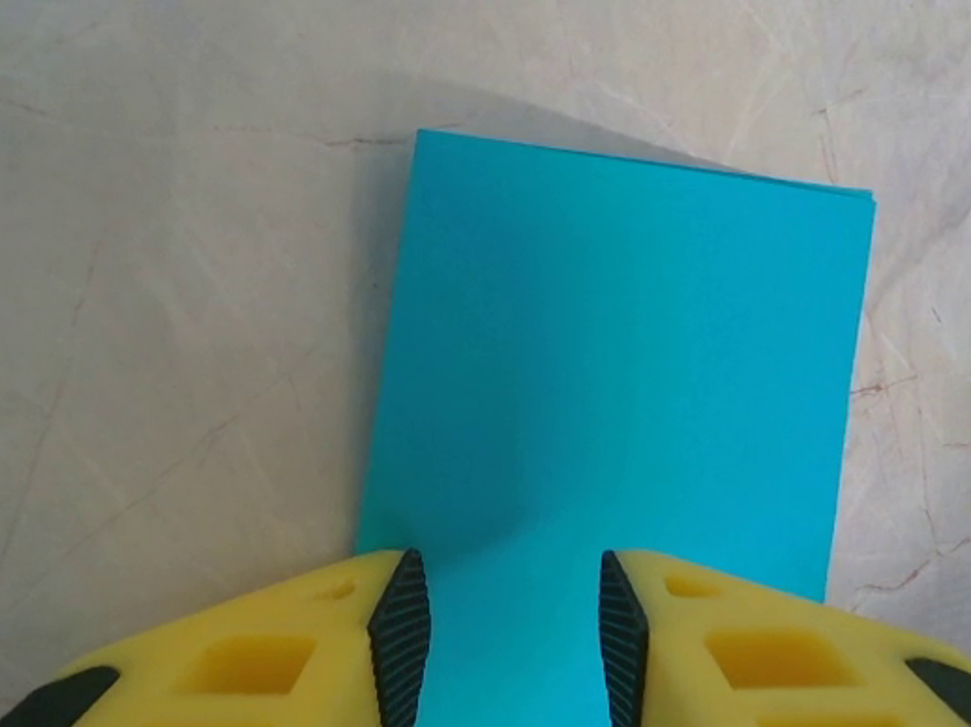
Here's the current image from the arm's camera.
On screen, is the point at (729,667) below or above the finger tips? below
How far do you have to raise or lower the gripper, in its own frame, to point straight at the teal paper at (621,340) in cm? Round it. 2 up
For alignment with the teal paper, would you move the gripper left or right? right
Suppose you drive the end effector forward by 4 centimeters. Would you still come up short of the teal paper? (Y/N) N
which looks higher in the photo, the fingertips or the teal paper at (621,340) the teal paper at (621,340)
